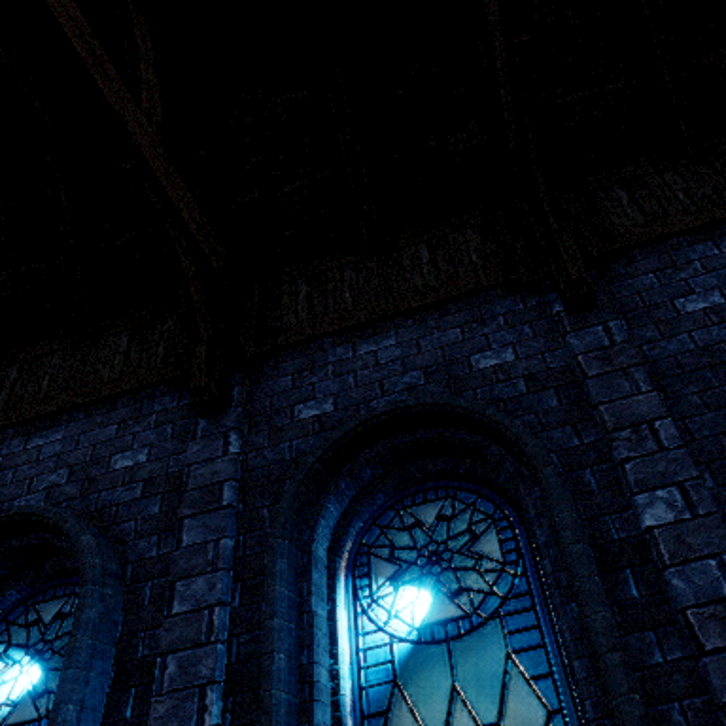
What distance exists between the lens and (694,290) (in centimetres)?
436

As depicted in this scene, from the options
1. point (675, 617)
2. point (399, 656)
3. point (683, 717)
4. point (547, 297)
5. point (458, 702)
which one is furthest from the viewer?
point (547, 297)

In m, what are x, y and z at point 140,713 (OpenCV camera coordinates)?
(-1.29, 2.06, 3.47)

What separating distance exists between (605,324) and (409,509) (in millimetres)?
1980

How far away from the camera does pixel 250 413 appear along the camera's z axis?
5.00 meters

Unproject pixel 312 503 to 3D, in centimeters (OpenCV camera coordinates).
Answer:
(-32, 95, 402)

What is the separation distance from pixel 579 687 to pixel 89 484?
3957mm

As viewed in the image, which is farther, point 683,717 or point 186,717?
point 186,717

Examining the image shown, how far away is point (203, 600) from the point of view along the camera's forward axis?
3805mm

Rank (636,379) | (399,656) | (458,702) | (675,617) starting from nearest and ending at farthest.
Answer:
(675,617), (458,702), (399,656), (636,379)

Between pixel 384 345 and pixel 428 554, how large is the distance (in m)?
1.81

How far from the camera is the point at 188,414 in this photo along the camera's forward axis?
5.23 m

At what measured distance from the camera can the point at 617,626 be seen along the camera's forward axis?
2.88 metres

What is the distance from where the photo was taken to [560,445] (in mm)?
3798

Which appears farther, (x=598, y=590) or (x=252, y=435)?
(x=252, y=435)

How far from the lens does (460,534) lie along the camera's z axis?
13.2 ft

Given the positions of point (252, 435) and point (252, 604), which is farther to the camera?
point (252, 435)

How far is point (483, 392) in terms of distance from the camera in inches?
171

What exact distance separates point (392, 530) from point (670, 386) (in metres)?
2.16

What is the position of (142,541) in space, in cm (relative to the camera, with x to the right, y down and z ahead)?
(-154, 130, 441)

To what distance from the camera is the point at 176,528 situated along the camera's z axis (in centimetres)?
430

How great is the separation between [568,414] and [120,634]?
3259 millimetres

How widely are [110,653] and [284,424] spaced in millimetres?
1920
